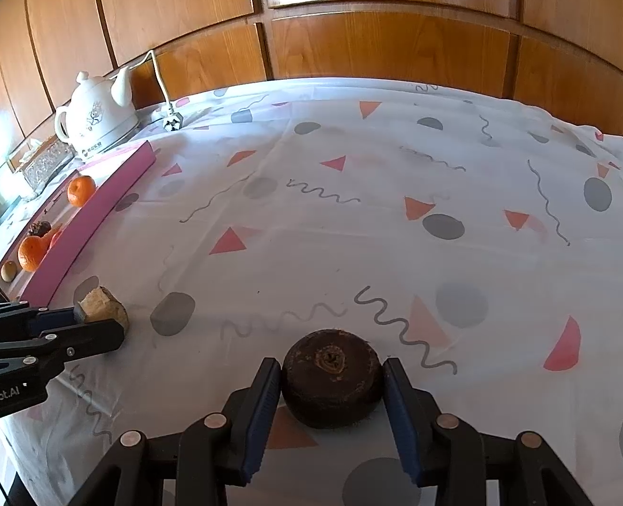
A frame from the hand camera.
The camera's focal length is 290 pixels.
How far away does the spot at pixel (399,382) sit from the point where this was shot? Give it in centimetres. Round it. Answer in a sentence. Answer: The camera sees the spot at pixel (399,382) at a depth of 9 cm.
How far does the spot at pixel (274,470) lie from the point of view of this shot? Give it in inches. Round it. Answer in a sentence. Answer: In this image, the depth of the spot at pixel (274,470) is roughly 4 in.
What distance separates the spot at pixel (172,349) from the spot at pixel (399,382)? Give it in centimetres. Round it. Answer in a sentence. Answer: The 3D distance between the spot at pixel (172,349) and the spot at pixel (399,382) comes to 12 cm.
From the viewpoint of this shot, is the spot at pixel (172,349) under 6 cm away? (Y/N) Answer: N
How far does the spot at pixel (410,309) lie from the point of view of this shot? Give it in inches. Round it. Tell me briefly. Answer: The depth of the spot at pixel (410,309) is 6 in.
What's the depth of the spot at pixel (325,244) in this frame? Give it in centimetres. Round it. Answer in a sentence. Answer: The distance from the camera to the spot at pixel (325,244) is 18 cm.
